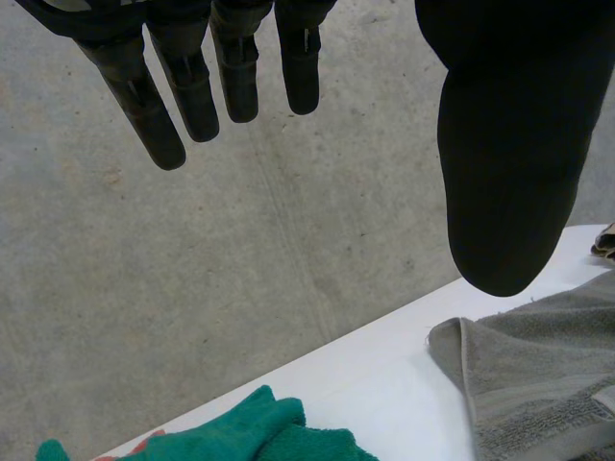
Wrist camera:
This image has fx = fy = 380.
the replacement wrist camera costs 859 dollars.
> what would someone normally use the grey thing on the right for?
it's a towel, so it's normally used for drying or wiping things.
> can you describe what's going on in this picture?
a black robotic hand hangs into view from the top, over a white surface with some cloths on it. there's a crumpled green cloth at the bottom and a grey towel on the right. a plain concrete floor fills most of the background.
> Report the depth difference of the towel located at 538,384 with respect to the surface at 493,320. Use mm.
-167 millimeters
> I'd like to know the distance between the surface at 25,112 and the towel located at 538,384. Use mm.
757 millimeters
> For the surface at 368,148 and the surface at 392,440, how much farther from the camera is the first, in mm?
357 millimeters
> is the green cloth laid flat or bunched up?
bunched up
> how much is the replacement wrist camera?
it costs 859 dollars.
